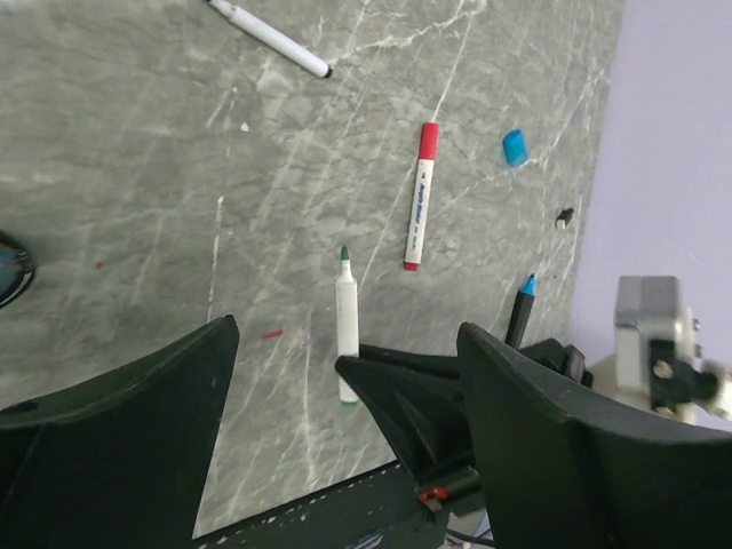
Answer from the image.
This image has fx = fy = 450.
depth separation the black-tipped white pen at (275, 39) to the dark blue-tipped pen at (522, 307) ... 0.282 metres
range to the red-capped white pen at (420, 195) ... 0.371 metres
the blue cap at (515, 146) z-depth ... 0.467 metres
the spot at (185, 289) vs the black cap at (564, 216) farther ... the black cap at (564, 216)
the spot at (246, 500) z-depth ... 0.303 metres
